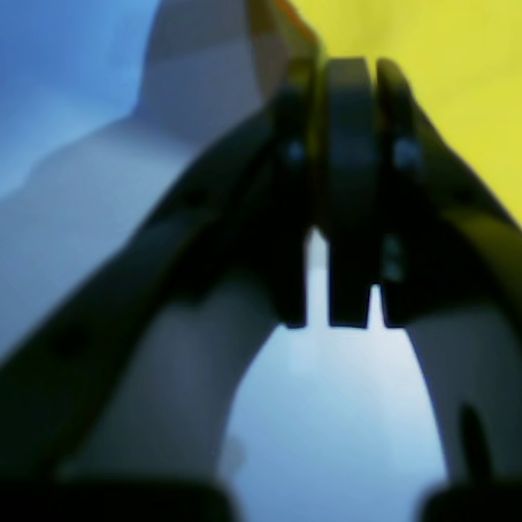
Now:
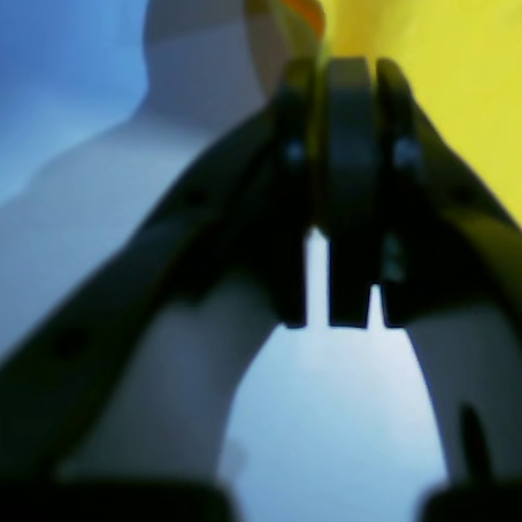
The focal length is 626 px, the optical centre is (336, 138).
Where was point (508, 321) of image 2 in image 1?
on the gripper
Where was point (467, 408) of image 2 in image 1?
on the gripper
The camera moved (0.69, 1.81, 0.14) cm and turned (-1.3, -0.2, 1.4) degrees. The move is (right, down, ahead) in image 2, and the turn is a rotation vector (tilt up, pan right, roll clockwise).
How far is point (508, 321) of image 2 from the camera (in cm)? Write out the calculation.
Match in image 1: it moves with the camera, so can't triangulate
Depth by eye ≈ 6.6 cm
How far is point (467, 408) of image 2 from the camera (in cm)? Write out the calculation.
Match in image 1: it moves with the camera, so can't triangulate
Depth by eye ≈ 7.9 cm
